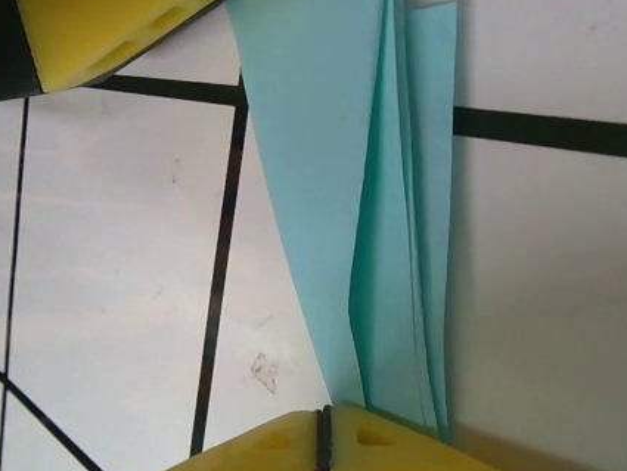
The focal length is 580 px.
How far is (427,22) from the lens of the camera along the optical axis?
3.32 inches

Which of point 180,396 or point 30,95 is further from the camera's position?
point 180,396

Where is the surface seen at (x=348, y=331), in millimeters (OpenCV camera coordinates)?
(6, 15, 93)

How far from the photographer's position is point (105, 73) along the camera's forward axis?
0.108m

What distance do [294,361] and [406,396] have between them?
2.5 cm

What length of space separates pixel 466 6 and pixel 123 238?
9.7 centimetres

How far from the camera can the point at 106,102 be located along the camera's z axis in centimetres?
14.6

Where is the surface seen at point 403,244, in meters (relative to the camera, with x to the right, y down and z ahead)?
(0.013, 0.001, 0.086)

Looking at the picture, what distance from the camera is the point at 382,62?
0.088 m

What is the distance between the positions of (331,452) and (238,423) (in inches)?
1.76

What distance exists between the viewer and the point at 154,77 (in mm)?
132

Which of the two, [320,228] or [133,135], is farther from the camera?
[133,135]

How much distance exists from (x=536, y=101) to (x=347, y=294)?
40 mm

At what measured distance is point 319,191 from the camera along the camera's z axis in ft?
0.317

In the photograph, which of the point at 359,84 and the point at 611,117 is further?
the point at 359,84

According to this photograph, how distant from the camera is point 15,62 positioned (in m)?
0.098

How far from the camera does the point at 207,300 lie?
0.397 ft

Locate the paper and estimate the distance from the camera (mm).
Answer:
(359,164), 91 mm
